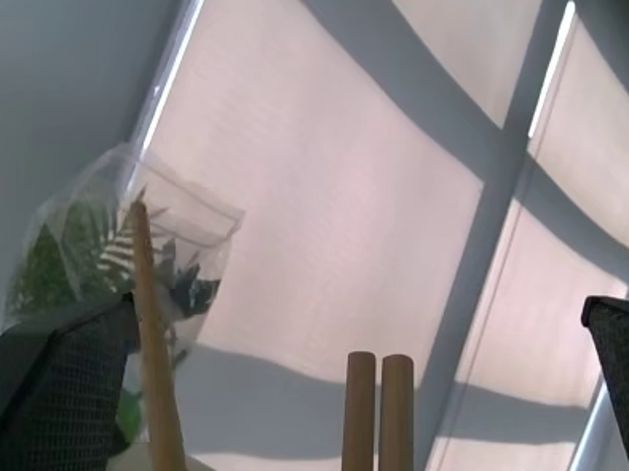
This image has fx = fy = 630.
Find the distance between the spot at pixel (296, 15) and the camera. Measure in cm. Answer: 117.3 centimetres
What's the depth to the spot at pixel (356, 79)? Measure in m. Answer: 1.311 metres
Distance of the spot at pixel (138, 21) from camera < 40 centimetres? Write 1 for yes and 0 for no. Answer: 0
